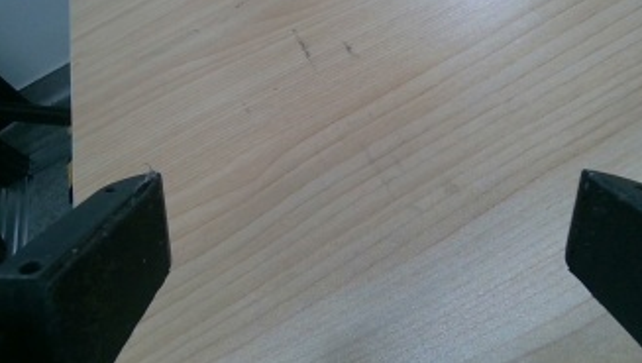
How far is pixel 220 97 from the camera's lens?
237mm

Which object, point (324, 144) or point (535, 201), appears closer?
point (535, 201)

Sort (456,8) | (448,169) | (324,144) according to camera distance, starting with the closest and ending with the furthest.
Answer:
(448,169)
(324,144)
(456,8)

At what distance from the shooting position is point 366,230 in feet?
0.560

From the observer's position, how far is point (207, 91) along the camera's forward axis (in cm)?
24.3

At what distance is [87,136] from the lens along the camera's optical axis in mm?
254

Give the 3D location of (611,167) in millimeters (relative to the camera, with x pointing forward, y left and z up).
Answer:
(155, -106, 5)

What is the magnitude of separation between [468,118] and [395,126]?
0.031 metres

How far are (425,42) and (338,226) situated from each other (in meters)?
0.107

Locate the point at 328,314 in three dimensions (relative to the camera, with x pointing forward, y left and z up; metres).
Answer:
(0.159, -0.003, -0.049)

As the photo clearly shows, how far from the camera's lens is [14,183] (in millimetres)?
1253

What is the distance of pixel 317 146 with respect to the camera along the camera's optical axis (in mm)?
199

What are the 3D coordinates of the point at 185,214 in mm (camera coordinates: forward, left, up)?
(201, 64, -16)

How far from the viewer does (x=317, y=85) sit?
0.722 ft

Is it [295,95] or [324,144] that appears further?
[295,95]

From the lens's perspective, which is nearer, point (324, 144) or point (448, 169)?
point (448, 169)

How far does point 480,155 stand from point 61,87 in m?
1.601

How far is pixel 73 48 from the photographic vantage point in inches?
12.42

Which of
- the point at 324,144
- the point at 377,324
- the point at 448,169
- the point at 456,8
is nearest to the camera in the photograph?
the point at 377,324

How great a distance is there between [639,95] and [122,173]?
0.795ft

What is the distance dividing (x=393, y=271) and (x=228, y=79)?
0.148 metres

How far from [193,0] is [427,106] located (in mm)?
202

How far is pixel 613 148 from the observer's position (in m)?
0.158
